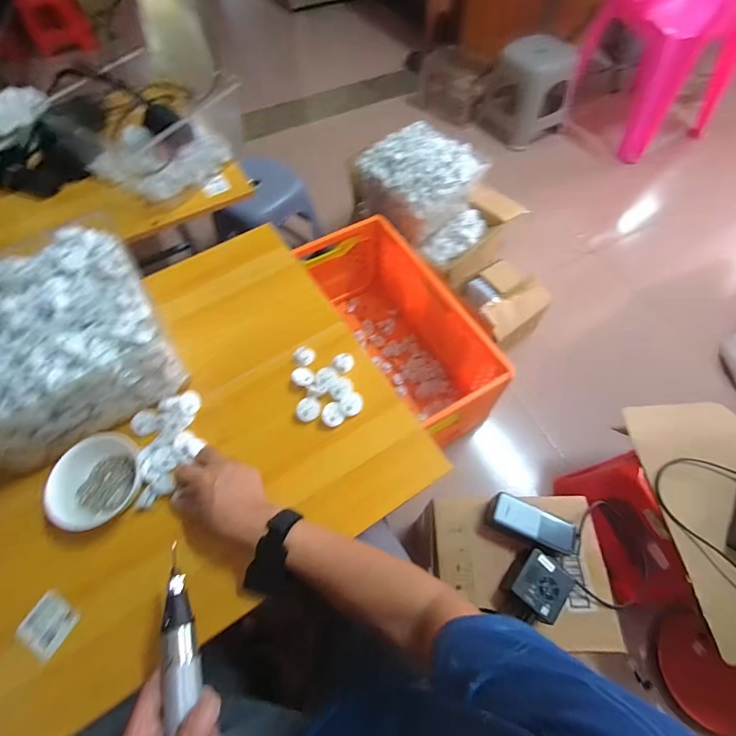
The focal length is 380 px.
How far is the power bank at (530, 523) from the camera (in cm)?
63.5
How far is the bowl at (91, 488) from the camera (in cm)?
51.9
